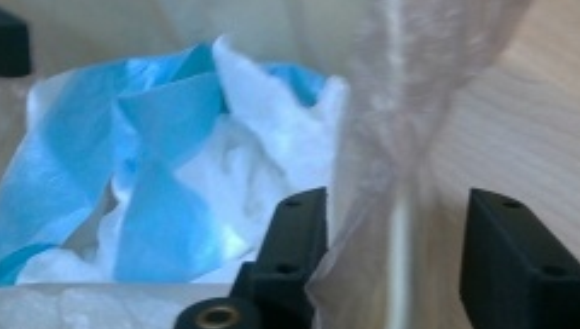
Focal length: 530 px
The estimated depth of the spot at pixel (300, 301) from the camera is 3 in.
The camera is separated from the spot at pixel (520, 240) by 3 in.
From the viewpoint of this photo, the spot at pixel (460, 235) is 9 in away.
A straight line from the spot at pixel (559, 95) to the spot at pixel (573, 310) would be 7 in long.
